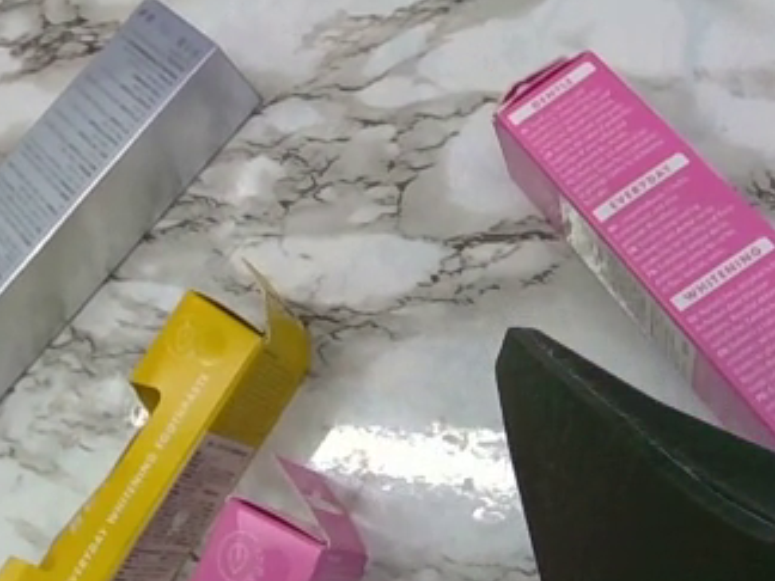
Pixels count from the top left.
If the photo were rotated a quarter turn clockwise, would the long silver-grey toothpaste carton at 159,99 end up nearer the bottom or top? top
Measuring sideways from the long silver-grey toothpaste carton at 159,99, which edge of the frame, left or right, could a ruler reach in the shortest distance? left
